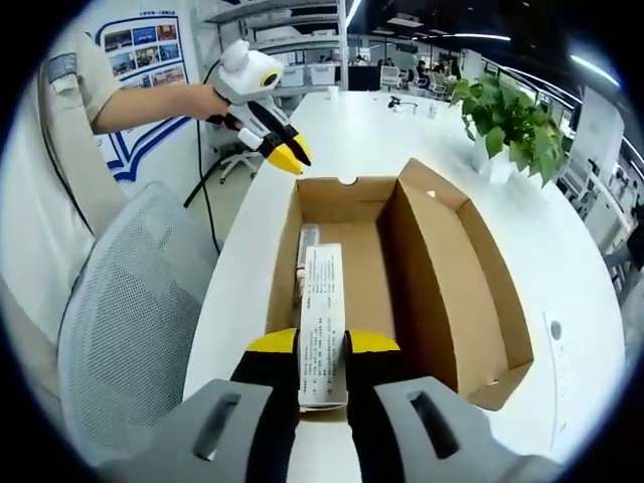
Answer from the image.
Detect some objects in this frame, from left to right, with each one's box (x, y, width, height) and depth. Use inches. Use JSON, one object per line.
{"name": "open cardboard box", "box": [267, 160, 266, 250], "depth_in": 8.3}
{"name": "metal shelf", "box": [273, 86, 55, 12], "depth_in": 70.3}
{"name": "white storage bin", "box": [281, 65, 23, 23], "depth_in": 69.6}
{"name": "white storage bin", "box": [309, 63, 27, 23], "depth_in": 66.4}
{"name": "white paper cup", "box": [327, 86, 12, 15], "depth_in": 40.8}
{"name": "black monitor", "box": [348, 66, 32, 25], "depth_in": 78.9}
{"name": "gray mesh chair", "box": [380, 65, 20, 27], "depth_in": 152.9}
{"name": "gray mesh chair", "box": [427, 72, 20, 29], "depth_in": 149.7}

